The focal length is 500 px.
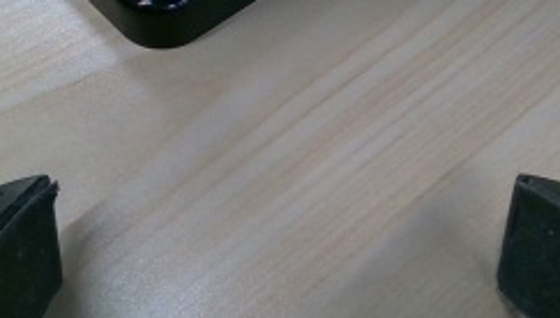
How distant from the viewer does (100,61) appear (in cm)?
12.0

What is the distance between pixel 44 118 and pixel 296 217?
0.201ft

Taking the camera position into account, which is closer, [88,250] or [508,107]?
[88,250]

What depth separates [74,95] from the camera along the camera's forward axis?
11.4 centimetres

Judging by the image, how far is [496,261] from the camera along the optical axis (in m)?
0.105

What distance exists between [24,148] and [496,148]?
0.348ft

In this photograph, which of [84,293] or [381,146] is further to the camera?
[381,146]

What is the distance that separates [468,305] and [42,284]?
0.079 meters

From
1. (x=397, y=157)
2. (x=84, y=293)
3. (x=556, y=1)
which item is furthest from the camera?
(x=556, y=1)

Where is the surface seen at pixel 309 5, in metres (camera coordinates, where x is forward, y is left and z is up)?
(0.134, -0.008, 0.040)

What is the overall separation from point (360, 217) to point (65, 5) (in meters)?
0.092

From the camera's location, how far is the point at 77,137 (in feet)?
0.357

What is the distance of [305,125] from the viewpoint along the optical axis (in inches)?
4.58

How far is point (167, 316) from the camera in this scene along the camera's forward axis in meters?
0.093

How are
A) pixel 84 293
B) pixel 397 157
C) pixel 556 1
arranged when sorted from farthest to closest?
pixel 556 1
pixel 397 157
pixel 84 293

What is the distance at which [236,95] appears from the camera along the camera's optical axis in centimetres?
11.8

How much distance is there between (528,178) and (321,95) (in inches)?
1.95

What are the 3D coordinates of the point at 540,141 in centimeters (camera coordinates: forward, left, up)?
(12.0, -5.9, 0.4)

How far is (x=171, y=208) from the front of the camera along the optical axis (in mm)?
103

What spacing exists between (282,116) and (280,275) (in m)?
0.037

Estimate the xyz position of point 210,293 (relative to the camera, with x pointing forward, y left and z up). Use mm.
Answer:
(96, 14, -26)

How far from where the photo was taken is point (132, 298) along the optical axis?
94 millimetres

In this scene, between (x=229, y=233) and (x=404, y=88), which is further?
(x=404, y=88)
